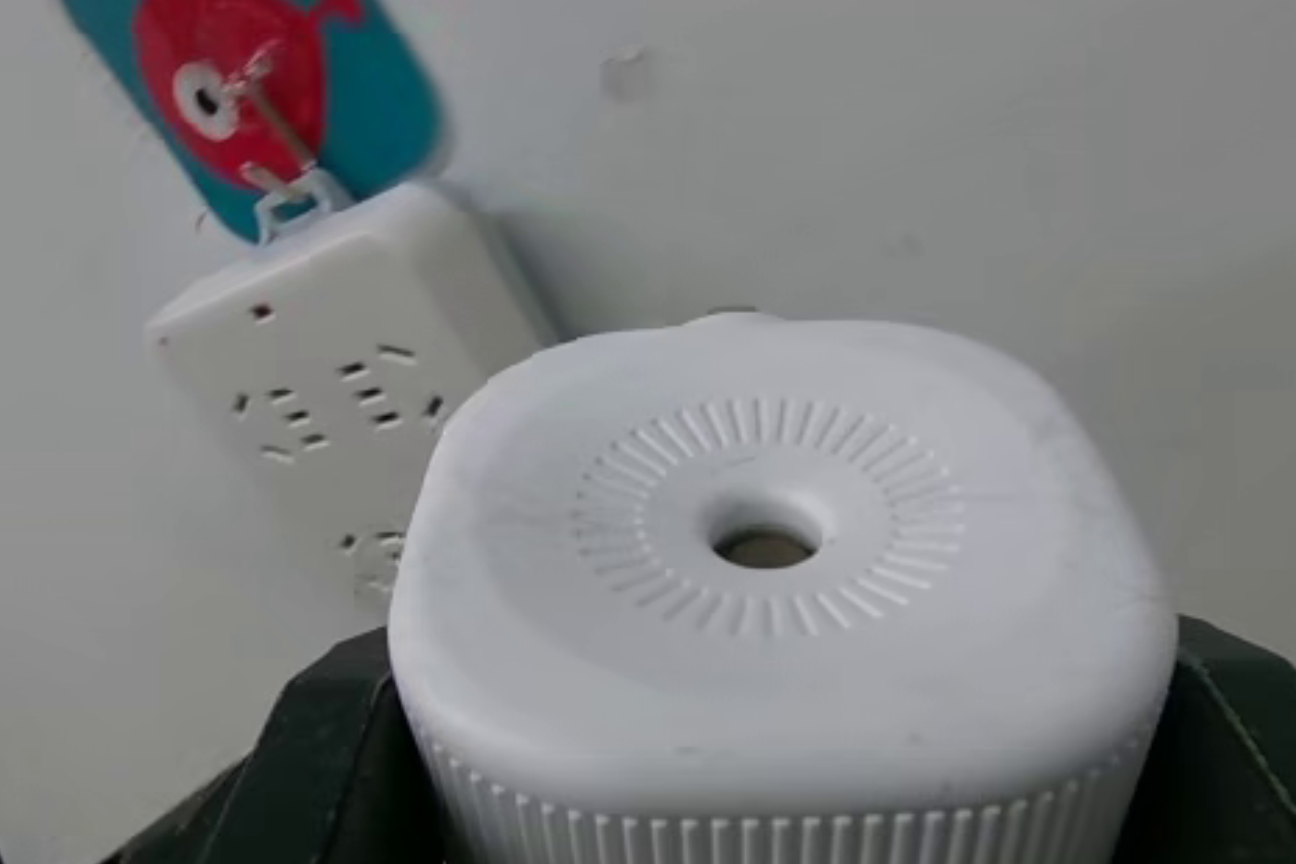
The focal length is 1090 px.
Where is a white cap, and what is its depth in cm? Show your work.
Location: (787, 818)
Edges: (405, 703), (1158, 703)
Size in the image = 1158 − 405 = 753 px
Physical size ≈ 4.9 cm
Depth = focal length × physical size / size in the image = 1090 × 4.9 / 753 = 7.1 cm
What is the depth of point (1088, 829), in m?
0.072
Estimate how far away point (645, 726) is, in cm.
6.7
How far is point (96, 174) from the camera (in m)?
0.262
